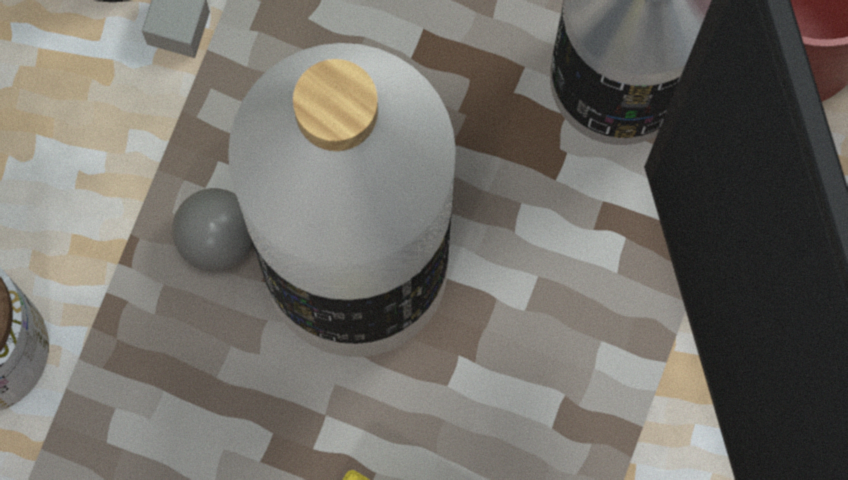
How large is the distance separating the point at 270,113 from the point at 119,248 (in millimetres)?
281

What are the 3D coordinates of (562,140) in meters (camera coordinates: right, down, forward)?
(0.068, -0.049, 1.161)

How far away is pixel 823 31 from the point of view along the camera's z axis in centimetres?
116.9

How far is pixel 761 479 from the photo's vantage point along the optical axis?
0.934 m

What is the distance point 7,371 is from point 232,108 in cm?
18.2

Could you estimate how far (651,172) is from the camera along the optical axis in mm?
1014

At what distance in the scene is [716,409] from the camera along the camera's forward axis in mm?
1003

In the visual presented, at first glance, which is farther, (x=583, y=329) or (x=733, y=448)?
(x=583, y=329)

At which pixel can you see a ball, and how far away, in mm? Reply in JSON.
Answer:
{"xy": [211, 230], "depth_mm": 1112}

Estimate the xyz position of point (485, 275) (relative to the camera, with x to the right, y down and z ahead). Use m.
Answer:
(0.030, 0.017, 1.148)

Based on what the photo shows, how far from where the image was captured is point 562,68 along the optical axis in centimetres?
110.6

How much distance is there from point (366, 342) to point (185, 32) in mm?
179

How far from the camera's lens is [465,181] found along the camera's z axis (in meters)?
1.157

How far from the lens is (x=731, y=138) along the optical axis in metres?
0.819

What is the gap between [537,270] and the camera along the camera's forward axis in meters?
1.148

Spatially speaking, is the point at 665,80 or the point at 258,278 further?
the point at 258,278

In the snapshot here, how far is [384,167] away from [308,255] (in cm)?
5.4
